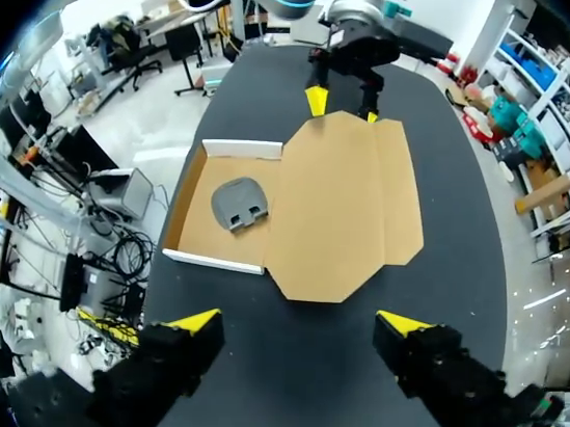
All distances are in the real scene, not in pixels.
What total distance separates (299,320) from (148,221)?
3.612ft

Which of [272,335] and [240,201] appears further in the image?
[240,201]

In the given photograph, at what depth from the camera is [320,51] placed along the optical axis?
0.777 ft

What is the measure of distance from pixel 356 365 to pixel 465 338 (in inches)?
8.64

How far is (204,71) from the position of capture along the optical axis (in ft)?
4.492

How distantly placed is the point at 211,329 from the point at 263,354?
20.3cm

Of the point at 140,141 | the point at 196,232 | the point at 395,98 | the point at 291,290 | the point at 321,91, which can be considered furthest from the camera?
the point at 140,141

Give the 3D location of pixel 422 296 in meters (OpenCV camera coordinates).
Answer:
(0.214, 0.127, 0.273)

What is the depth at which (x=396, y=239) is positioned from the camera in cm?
18.9

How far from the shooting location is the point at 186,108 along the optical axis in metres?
1.578

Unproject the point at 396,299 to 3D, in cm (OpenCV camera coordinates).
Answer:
(16.4, 12.5, 27.3)

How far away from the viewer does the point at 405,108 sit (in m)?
0.459

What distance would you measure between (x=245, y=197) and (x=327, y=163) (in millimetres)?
128

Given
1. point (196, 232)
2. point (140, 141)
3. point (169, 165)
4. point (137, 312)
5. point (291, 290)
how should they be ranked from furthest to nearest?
1. point (140, 141)
2. point (169, 165)
3. point (137, 312)
4. point (196, 232)
5. point (291, 290)

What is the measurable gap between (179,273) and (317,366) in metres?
0.238

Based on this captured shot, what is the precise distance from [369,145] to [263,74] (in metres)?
0.420

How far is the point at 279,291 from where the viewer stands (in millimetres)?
282

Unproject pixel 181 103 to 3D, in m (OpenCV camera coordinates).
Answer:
(-0.941, -1.005, 1.623)

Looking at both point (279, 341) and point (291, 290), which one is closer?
point (291, 290)

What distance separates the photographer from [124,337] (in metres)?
0.828

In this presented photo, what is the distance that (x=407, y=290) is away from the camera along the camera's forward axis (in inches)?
10.94

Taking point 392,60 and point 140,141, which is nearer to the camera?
point 392,60

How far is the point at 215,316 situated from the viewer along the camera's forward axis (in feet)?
0.313
